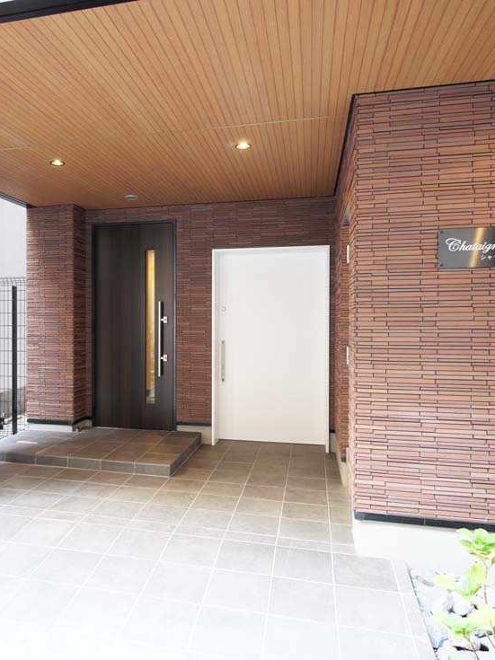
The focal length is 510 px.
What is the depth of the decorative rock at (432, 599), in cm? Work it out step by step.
Endpoints: (417, 597), (451, 597)
Physical size ~ 16.4 cm
Apparent size = 451 - 417 = 34 px
Depth = focal length * physical size / apparent size = 510 * 16.4 / 34 = 246.0 cm
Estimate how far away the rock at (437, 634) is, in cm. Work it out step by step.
Endpoints: (427, 616), (439, 647)
Physical size ~ 14.6 cm
Apparent size = sqrt((439 - 427)**2 + (647 - 616)**2) = 33 px
Depth = focal length * physical size / apparent size = 510 * 14.6 / 33 = 225.6 cm
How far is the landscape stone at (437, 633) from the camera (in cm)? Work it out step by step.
Endpoints: (426, 614), (438, 648)
Physical size ~ 15.4 cm
Apparent size = sqrt((438 - 426)**2 + (648 - 614)**2) = 36 px
Depth = focal length * physical size / apparent size = 510 * 15.4 / 36 = 218.2 cm
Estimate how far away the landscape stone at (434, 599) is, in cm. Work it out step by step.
Endpoints: (417, 597), (451, 597)
Physical size ~ 16.4 cm
Apparent size = 451 - 417 = 34 px
Depth = focal length * physical size / apparent size = 510 * 16.4 / 34 = 246.0 cm
